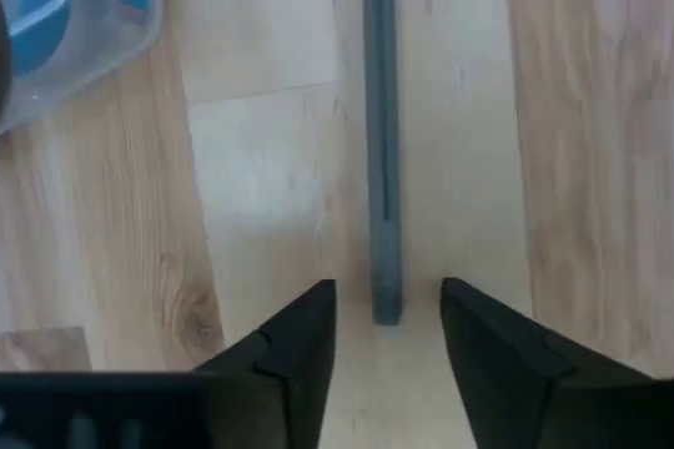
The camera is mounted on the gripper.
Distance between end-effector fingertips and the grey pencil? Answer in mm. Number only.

40

